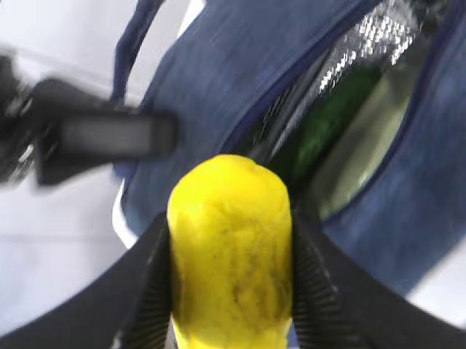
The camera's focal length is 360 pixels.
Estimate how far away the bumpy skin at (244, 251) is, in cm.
10.3
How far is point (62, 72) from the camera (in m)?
0.72
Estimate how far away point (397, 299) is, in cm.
7.1
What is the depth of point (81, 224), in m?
0.71
